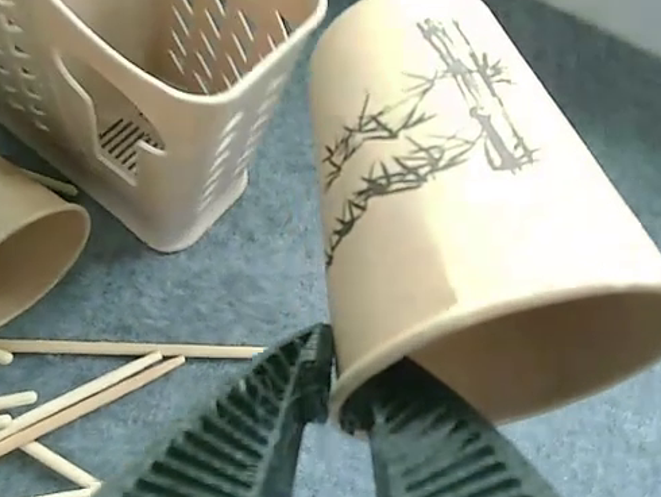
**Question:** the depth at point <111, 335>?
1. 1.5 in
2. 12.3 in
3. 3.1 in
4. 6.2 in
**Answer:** 2. 12.3 in

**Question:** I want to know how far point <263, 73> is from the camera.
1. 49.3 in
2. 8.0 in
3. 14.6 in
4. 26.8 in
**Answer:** 2. 8.0 in

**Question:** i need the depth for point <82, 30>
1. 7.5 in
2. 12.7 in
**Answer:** 1. 7.5 in

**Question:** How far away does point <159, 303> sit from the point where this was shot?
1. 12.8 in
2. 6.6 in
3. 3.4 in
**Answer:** 1. 12.8 in

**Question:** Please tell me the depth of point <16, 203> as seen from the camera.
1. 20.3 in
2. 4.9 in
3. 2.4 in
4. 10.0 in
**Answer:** 4. 10.0 in

